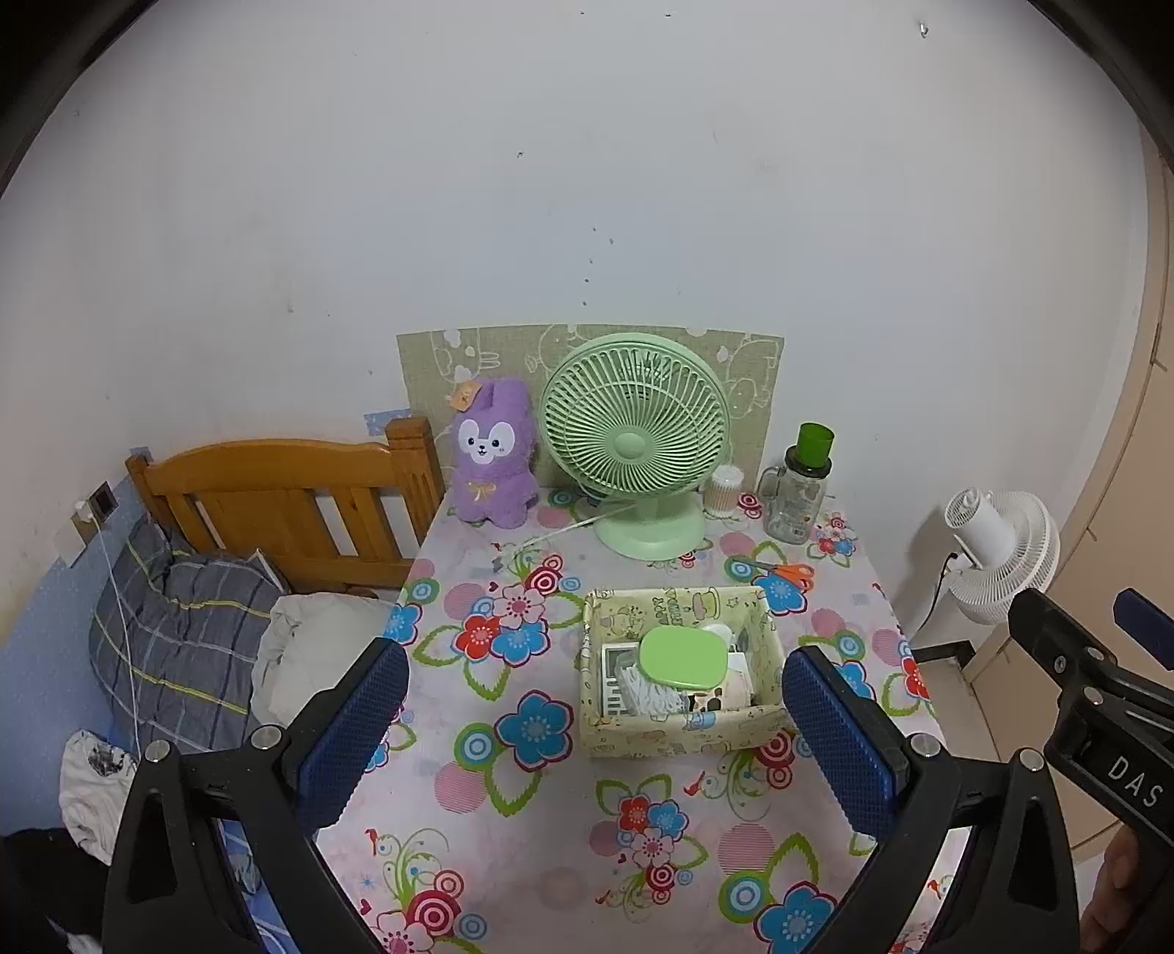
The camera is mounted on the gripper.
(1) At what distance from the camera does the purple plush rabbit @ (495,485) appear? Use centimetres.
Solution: Approx. 66.0 centimetres
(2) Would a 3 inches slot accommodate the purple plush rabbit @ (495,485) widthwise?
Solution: No
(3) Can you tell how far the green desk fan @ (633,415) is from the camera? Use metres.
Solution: Approx. 0.459 metres
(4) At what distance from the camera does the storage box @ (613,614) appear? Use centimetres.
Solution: Approx. 48.6 centimetres
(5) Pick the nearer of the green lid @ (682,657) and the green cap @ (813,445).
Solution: The green lid
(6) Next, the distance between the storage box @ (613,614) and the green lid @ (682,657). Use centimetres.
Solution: Approx. 9.1 centimetres
